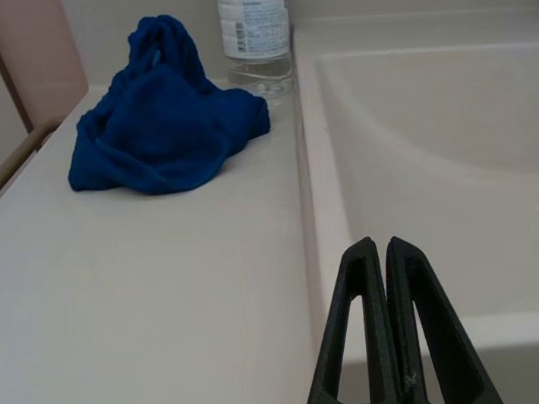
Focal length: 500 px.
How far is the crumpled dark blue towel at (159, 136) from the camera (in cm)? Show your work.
True span: about 9.4 cm
Edges: (108, 89), (208, 181)
Span in pixels = sqrt((208 - 108)^2 + (181 - 89)^2) = 136 px
Distance from the camera = focal length * true span / span in pixels = 500 * 9.4 / 136 = 34.6 cm
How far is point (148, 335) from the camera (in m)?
0.25
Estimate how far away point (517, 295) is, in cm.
35.1
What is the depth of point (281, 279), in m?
0.28
